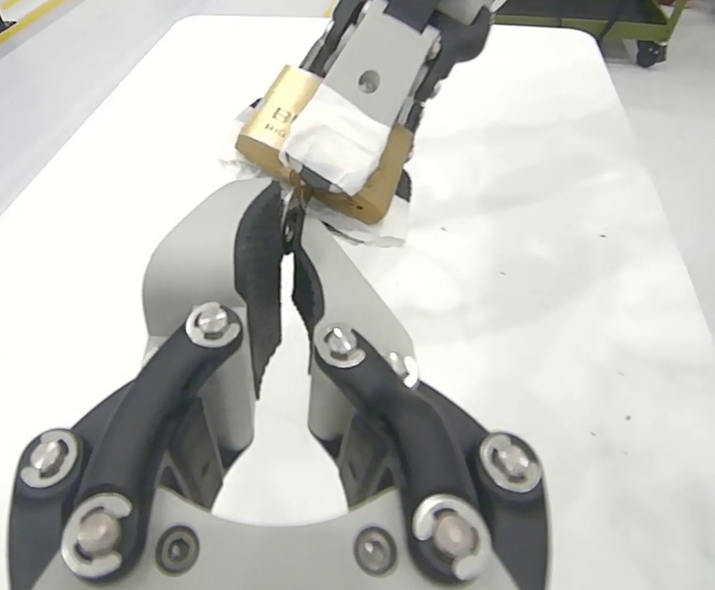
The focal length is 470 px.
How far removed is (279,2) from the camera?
2.128m

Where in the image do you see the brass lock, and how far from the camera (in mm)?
(270,120), 118 mm

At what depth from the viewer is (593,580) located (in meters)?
0.269

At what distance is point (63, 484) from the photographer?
0.067 meters

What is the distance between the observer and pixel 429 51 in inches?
4.61

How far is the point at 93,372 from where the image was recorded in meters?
0.314

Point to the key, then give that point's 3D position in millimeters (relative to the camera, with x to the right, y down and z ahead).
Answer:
(292, 208), at (-17, -23, 121)

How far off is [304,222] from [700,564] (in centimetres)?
29.4

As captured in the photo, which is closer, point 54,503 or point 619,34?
point 54,503

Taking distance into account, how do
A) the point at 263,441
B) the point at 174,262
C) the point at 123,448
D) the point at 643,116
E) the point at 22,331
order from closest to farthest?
1. the point at 123,448
2. the point at 174,262
3. the point at 263,441
4. the point at 22,331
5. the point at 643,116

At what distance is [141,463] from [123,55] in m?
2.255

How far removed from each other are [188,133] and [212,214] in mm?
428

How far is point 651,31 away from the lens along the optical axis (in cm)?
165.4

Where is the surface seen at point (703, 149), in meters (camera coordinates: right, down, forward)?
(1.076, -0.449, 1.507)

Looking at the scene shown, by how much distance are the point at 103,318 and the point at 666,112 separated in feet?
6.195

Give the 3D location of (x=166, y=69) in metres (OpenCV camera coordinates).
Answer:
(-0.245, -0.290, 0.545)

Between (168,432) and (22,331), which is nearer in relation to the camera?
(168,432)

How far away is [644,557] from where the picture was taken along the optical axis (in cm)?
27.7

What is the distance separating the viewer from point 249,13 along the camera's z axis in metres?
2.058
